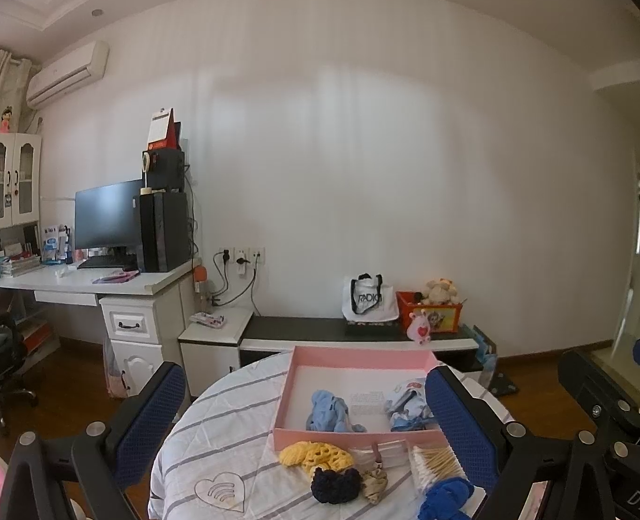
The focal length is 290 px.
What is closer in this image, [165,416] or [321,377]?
[165,416]

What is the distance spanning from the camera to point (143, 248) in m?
1.26

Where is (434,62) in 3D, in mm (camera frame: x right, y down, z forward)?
(733, -1267, 1443)

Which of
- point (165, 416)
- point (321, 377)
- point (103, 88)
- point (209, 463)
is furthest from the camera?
point (103, 88)

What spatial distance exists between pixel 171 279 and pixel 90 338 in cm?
138.8

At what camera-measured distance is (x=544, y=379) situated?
148.9cm

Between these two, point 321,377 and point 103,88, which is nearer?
point 321,377

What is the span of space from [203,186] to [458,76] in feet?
5.73

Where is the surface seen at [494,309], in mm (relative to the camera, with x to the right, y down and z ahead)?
(1220, 321, 1759)

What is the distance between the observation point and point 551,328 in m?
1.81

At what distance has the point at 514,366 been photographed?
1703 millimetres

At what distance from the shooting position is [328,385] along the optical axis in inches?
19.09

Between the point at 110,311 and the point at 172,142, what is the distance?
0.92 metres

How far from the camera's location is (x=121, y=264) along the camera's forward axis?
4.328 ft

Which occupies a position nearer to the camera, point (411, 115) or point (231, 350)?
point (231, 350)

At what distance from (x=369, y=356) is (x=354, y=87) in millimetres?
1521

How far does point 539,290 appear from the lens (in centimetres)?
174.7

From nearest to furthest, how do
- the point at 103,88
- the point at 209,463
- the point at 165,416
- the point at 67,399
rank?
1. the point at 165,416
2. the point at 209,463
3. the point at 67,399
4. the point at 103,88

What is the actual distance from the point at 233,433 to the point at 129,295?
107.2 cm

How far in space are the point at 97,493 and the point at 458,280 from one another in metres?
1.92

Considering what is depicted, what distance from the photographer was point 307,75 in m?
1.46

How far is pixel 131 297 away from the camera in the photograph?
1.12 meters

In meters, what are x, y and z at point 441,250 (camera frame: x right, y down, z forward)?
(0.739, -0.065, 1.677)
